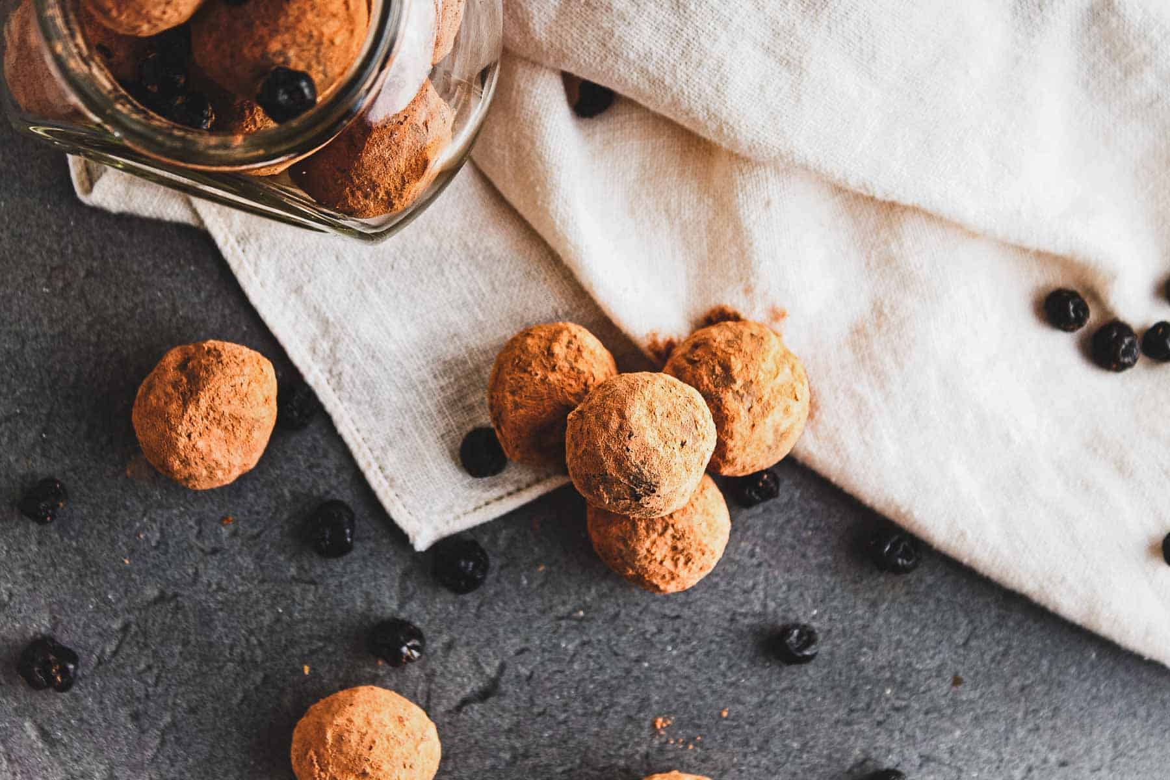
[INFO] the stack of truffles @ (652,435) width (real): 0.06 m
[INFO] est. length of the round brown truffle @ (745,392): 0.03 m
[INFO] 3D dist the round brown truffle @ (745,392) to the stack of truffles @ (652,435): 0.03 m
